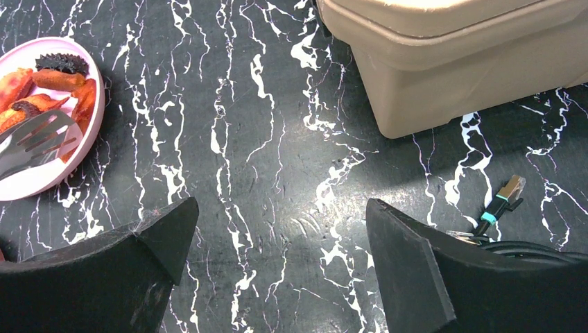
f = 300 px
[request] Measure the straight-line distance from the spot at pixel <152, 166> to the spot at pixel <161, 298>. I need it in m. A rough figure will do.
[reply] 0.24 meters
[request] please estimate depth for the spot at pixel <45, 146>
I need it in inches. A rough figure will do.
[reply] 12 inches
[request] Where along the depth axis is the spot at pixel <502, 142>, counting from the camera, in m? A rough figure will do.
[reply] 0.25 meters
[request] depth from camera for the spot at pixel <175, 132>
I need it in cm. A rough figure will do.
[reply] 32 centimeters
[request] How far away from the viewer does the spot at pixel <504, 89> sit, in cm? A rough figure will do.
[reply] 21 centimeters
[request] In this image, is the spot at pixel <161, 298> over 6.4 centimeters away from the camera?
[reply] Yes
